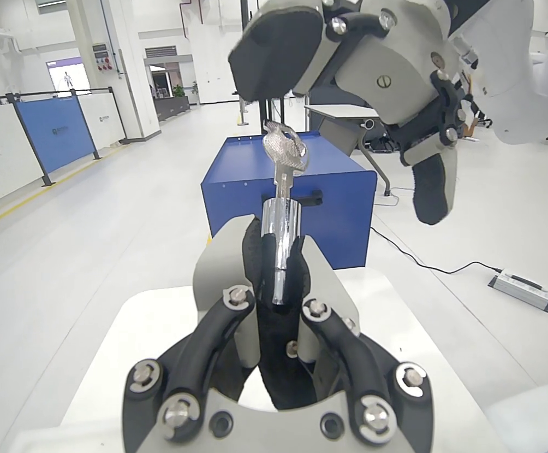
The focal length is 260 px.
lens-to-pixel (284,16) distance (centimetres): 11.0
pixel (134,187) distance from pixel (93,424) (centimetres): 327.4
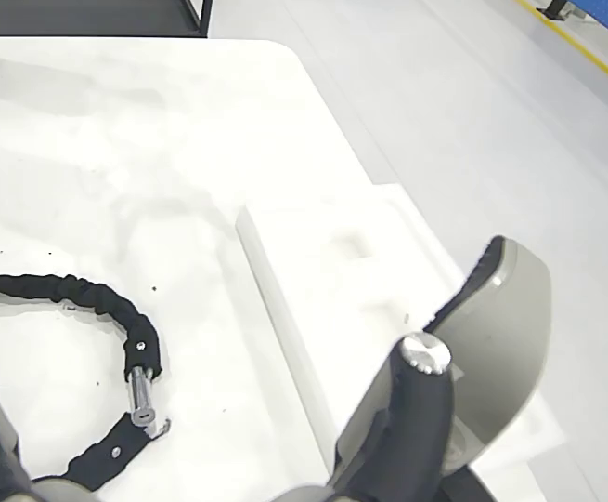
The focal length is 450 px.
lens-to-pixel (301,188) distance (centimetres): 56.7
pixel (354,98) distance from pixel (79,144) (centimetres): 157.6
